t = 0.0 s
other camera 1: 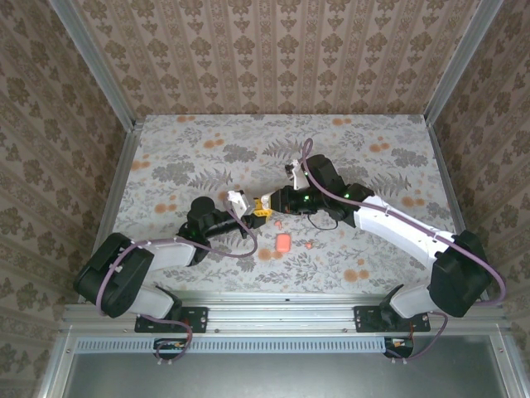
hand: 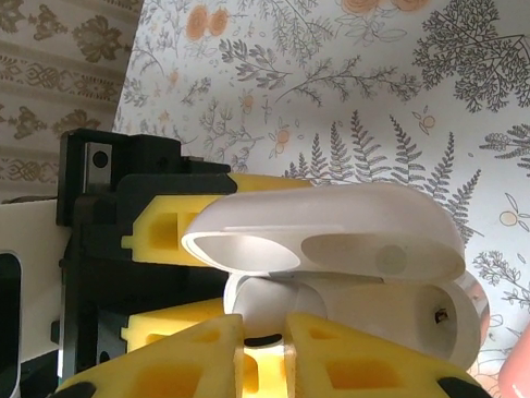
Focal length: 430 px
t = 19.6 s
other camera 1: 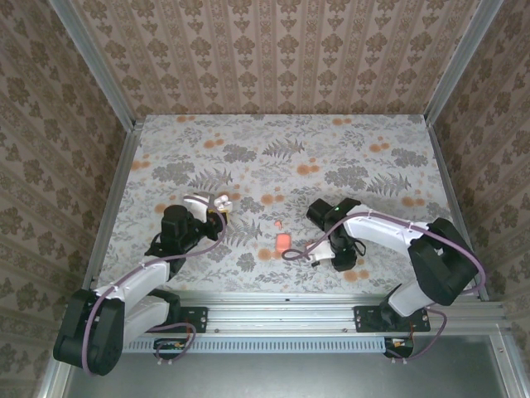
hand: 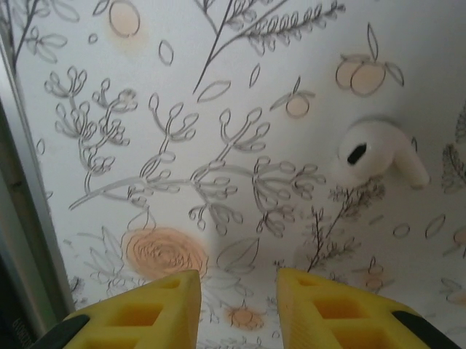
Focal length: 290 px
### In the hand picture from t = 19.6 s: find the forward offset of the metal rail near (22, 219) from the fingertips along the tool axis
About 4.6 centimeters

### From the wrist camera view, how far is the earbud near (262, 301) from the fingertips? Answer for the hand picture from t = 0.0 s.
About 0.7 centimeters

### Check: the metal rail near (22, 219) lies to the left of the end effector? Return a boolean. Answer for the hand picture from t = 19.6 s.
True

